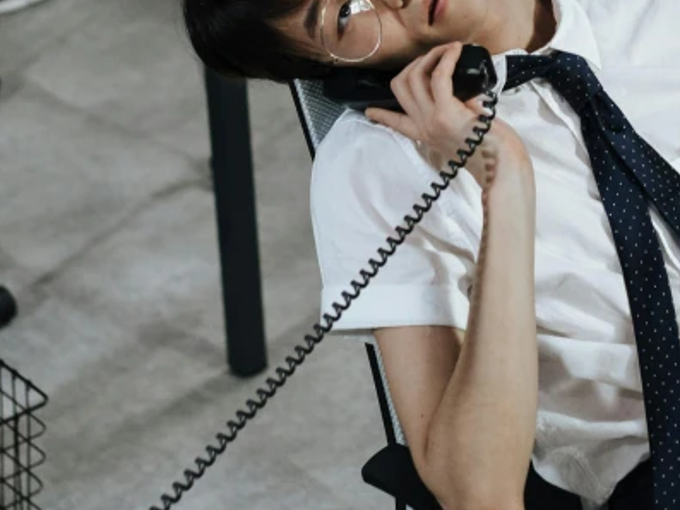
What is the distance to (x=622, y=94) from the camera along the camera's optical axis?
5.47ft

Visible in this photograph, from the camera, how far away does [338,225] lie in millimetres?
1571

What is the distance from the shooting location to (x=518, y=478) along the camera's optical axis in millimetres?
1479

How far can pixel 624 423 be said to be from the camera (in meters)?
1.63

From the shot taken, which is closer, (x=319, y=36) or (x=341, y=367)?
(x=319, y=36)

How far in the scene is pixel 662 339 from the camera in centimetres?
157

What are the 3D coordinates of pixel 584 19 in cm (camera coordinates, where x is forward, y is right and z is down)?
(168, 22, -21)

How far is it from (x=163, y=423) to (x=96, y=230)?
0.54m

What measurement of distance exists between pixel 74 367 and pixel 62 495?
30 cm

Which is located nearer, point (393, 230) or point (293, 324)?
point (393, 230)

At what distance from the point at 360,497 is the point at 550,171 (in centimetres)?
107

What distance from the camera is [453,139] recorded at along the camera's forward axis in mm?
1501

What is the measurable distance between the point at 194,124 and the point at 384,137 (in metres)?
1.91

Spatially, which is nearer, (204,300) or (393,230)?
(393,230)

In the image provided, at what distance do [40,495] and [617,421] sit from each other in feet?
3.96

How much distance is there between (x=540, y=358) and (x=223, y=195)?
1115 millimetres

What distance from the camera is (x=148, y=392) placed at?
9.27 ft

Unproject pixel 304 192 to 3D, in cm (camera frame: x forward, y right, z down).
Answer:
(326, -6, -11)

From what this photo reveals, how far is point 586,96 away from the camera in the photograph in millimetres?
1594

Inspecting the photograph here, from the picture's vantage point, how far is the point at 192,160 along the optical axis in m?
3.36

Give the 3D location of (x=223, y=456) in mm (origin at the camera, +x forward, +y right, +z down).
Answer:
(2691, -166, 287)
